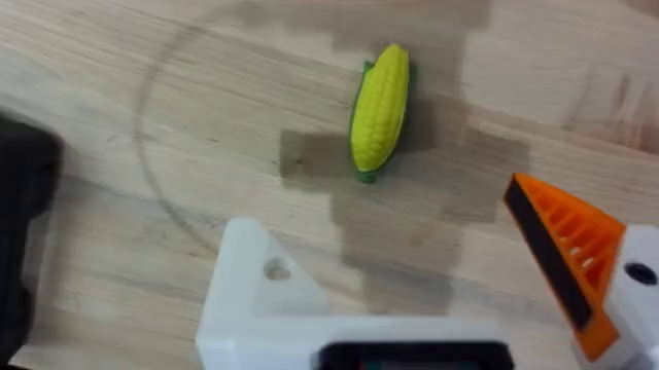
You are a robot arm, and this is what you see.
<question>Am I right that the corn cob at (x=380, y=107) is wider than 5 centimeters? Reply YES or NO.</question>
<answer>NO</answer>
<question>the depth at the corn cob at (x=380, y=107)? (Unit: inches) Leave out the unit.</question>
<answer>9.3</answer>
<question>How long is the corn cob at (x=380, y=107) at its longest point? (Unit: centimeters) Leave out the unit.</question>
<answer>9.5</answer>
